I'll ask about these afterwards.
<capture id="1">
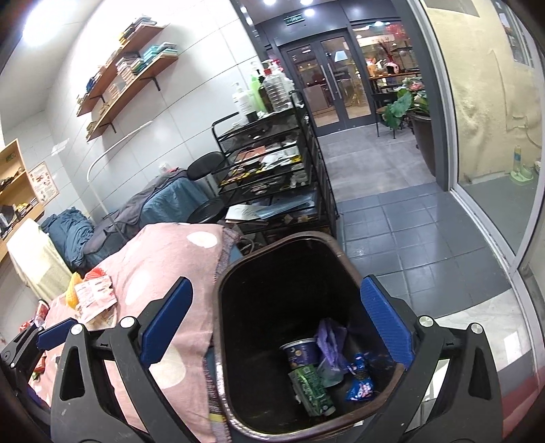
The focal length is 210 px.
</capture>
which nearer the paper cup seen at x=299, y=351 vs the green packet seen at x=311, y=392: The green packet.
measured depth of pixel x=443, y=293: 67.1 centimeters.
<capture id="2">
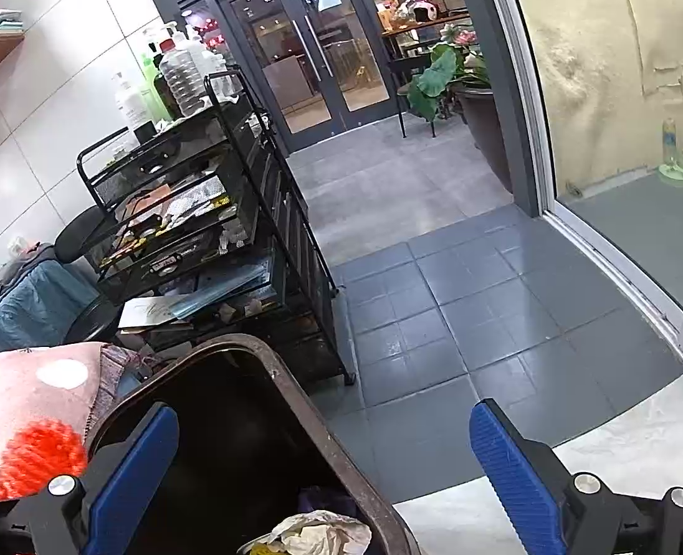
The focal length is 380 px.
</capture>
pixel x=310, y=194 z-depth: 280.7 centimeters.
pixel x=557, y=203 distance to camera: 128.3 centimeters.
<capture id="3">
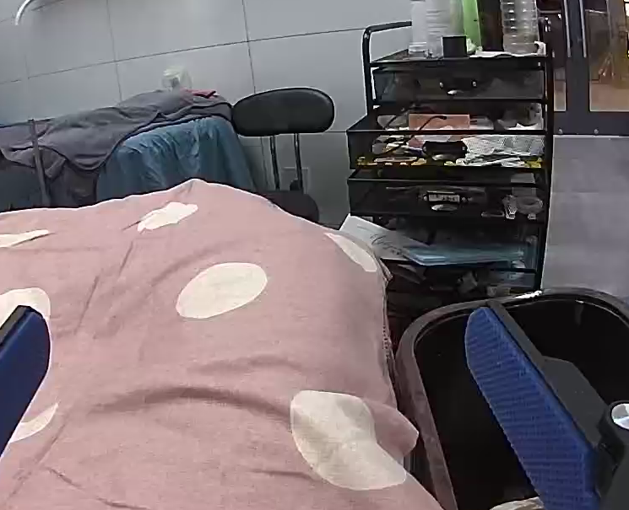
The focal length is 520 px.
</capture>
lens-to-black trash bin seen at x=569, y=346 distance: 44.7 centimeters.
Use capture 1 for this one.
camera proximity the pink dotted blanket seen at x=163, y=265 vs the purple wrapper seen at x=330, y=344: The pink dotted blanket.
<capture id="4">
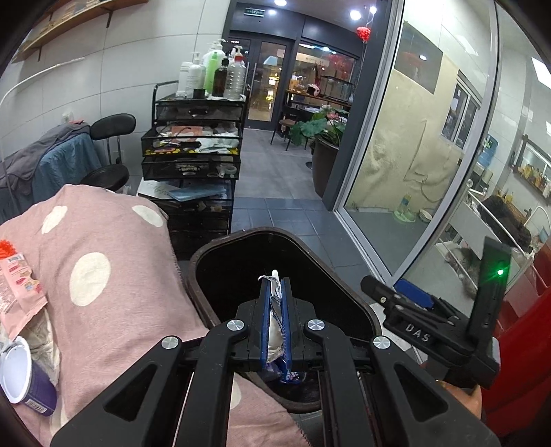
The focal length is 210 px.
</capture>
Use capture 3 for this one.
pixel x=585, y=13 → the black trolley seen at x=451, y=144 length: 384.8 centimeters.
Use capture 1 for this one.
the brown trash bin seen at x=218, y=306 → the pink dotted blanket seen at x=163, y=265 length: 13.0 centimeters.
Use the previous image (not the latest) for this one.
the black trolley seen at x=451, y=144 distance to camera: 77.8 centimeters.
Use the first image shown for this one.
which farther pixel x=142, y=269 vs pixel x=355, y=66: Pixel x=355, y=66.
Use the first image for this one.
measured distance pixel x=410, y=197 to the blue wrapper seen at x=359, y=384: 138.4 centimeters.
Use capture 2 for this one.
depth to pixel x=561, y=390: 81.0 centimeters.
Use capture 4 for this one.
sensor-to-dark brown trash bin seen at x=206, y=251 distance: 33.1 centimeters.
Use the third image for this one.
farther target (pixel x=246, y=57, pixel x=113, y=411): Pixel x=246, y=57.
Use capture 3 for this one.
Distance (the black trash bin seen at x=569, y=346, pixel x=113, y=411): 39.4 centimeters.
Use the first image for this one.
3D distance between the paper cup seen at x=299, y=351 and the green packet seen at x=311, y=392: 10.6 centimeters.
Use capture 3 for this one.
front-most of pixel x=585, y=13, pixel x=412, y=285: Pixel x=412, y=285.
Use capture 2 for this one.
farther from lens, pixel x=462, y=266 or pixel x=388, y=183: Pixel x=388, y=183.
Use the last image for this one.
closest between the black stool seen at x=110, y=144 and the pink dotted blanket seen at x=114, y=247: The pink dotted blanket.
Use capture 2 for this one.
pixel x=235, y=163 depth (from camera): 68.5 centimeters.
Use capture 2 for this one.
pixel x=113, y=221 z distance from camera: 72.3 centimeters.
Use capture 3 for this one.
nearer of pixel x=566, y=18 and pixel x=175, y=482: Pixel x=175, y=482.
